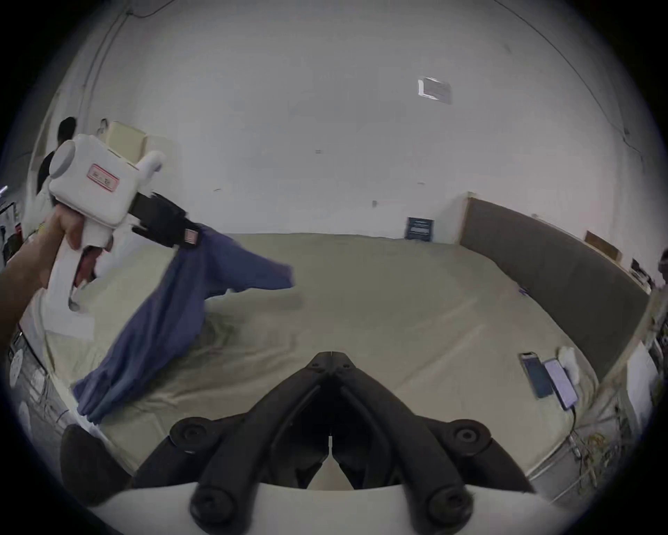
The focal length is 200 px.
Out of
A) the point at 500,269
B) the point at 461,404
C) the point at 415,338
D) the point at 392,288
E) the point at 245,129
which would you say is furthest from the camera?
the point at 245,129

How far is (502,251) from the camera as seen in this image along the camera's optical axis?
0.690 meters

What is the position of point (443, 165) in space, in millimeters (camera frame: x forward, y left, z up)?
(966, -652, 614)

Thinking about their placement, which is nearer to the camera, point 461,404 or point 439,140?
point 461,404

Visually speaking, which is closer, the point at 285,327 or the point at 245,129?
the point at 285,327

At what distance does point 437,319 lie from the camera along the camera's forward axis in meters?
0.467

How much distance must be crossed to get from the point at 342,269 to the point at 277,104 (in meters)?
0.989

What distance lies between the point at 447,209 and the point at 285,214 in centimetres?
100.5

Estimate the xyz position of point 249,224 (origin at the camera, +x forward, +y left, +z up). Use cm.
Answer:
(114.3, 52.6, 26.9)

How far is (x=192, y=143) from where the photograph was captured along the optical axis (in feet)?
2.931

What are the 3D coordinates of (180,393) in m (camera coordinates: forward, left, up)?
(0.238, 0.280, -0.229)

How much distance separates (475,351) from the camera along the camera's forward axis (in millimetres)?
362

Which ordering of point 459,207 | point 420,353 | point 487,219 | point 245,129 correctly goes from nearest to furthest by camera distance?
1. point 420,353
2. point 487,219
3. point 245,129
4. point 459,207

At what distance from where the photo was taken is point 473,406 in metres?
0.248

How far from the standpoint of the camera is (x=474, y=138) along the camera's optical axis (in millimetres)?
862

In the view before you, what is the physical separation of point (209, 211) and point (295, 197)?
59.7cm

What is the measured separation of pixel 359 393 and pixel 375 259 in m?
0.749

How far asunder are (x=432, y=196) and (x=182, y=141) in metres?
1.667

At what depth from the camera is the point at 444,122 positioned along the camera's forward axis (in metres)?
0.844

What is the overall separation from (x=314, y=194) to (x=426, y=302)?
0.839m

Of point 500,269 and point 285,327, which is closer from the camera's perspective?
point 285,327

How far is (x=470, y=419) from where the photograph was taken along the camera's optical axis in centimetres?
22.6

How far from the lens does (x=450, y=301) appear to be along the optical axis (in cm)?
53.0
